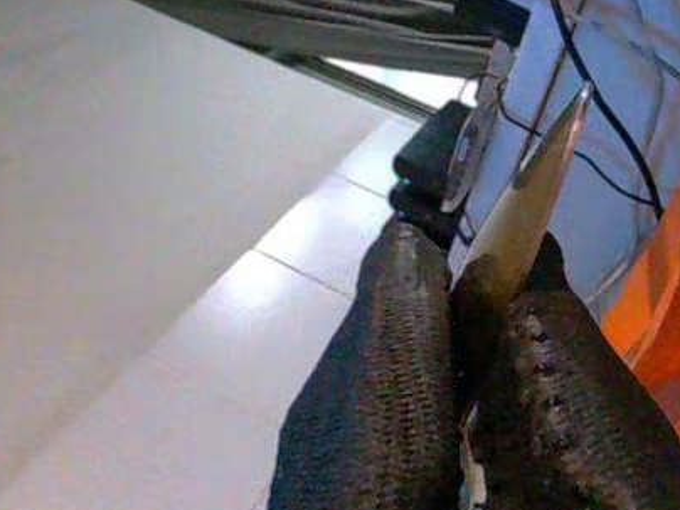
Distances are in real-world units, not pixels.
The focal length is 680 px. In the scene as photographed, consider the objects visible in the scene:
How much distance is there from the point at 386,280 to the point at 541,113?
573 millimetres

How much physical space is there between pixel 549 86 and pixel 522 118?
0.042 metres

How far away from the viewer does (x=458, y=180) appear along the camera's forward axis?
0.659 meters

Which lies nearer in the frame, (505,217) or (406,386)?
(406,386)

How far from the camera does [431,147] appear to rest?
0.813 m

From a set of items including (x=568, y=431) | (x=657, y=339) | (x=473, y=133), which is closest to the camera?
(x=568, y=431)

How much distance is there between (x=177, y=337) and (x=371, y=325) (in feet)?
3.405

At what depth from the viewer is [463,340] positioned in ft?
0.271

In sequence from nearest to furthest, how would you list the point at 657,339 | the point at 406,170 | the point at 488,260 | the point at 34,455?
the point at 488,260
the point at 657,339
the point at 406,170
the point at 34,455

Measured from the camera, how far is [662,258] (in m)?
0.535

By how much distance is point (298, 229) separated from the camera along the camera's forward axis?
1.224 m

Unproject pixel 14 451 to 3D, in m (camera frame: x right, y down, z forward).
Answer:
(-0.427, 0.258, 0.958)

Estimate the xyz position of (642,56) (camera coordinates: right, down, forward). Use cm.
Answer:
(25.9, -17.0, 54.3)

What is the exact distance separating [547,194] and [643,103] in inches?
21.91

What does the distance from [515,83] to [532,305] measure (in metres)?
0.570

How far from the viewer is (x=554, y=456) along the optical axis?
0.060 m

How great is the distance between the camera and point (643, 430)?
0.198 ft

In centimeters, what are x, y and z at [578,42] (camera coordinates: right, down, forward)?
(20.7, -18.5, 55.6)

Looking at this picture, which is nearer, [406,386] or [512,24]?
[406,386]

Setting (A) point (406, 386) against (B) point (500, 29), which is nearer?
(A) point (406, 386)

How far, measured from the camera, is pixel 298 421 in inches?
2.69

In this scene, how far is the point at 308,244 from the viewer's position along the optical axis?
3.941 ft
